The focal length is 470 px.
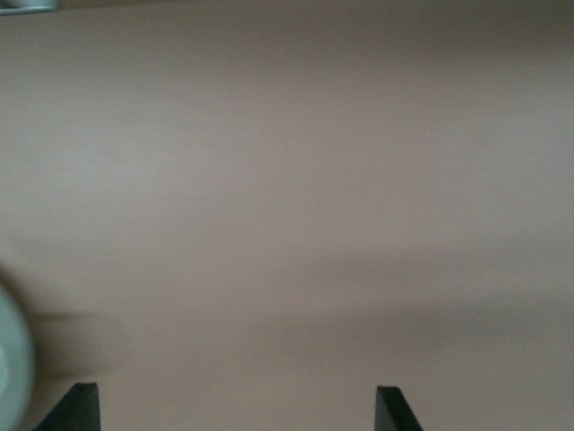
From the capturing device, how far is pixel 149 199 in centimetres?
49.8

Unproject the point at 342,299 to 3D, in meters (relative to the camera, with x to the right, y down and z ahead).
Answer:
(0.060, 0.091, 0.507)

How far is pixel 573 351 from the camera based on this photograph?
20.29 inches

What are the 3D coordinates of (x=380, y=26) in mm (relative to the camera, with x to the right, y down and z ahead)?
(97, -198, 498)

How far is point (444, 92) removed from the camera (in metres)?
0.50

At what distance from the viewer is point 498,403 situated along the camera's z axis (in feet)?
1.69

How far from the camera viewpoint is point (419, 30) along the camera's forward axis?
0.50 meters

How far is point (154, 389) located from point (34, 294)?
0.17 m

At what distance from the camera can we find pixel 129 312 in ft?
1.65

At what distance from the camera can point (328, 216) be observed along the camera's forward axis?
1.652 feet

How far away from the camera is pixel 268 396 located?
1.669ft

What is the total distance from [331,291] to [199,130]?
22.3cm

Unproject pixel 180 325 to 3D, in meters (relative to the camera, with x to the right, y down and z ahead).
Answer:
(-0.116, 0.120, 0.504)

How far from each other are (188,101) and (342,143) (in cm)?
16.9

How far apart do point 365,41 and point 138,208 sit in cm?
29.7

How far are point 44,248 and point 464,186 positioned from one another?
1.496ft

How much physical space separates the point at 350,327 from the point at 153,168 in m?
0.27

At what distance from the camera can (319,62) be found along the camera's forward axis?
498mm
